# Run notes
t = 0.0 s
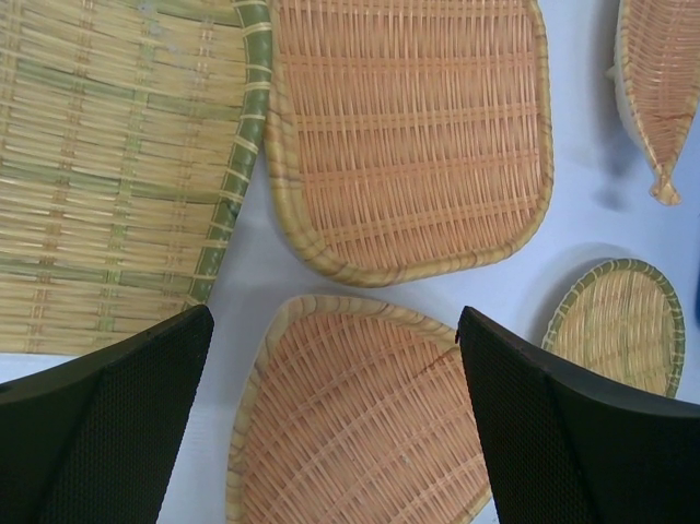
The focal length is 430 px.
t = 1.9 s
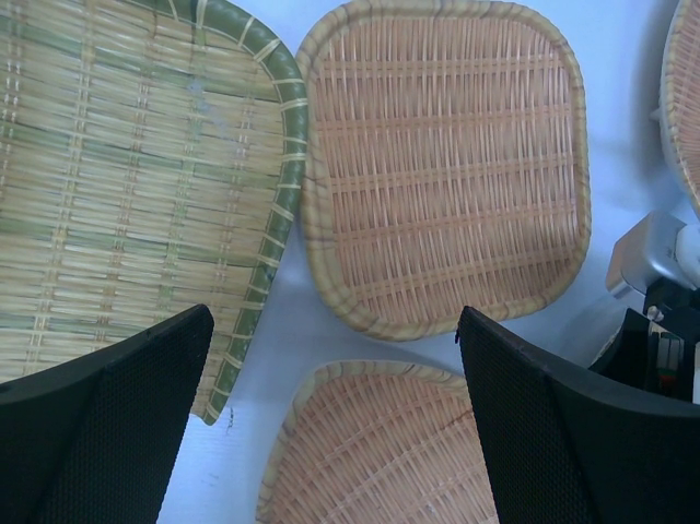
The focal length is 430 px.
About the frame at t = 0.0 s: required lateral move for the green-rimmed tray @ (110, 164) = left
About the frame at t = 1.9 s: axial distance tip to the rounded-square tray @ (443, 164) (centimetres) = 13.9
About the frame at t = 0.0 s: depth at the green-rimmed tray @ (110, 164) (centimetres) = 20.1
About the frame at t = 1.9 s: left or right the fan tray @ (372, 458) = right
